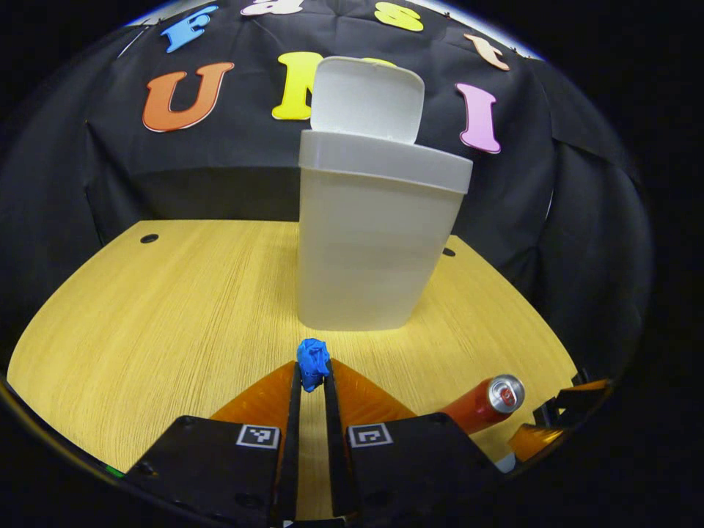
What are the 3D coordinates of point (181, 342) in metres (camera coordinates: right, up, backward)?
(-0.246, -0.132, -0.260)

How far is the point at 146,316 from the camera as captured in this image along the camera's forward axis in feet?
0.895

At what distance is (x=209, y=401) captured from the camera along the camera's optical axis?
0.197 meters

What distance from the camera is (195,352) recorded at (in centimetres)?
25.3

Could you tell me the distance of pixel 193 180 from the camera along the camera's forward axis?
0.532 m

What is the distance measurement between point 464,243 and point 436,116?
501 millimetres

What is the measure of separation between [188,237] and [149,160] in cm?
33.4

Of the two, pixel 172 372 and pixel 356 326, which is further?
pixel 356 326

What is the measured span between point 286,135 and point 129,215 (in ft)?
2.040

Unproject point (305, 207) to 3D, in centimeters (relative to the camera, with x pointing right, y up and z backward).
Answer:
(-4.7, 6.7, -23.4)

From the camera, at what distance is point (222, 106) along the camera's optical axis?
0.429 meters

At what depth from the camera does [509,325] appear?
0.434 metres

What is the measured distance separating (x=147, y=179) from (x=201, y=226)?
0.277m

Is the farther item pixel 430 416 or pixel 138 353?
pixel 138 353

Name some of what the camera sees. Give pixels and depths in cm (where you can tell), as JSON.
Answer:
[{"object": "blue crumpled paper", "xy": [312, 362]}, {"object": "white bin", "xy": [372, 242], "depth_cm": 25.8}, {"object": "wooden table", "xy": [155, 330], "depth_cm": 25.8}, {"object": "can", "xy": [484, 403]}]

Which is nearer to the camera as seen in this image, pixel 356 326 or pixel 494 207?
pixel 356 326

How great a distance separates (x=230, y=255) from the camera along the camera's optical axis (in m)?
0.489

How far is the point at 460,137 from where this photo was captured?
57.8cm
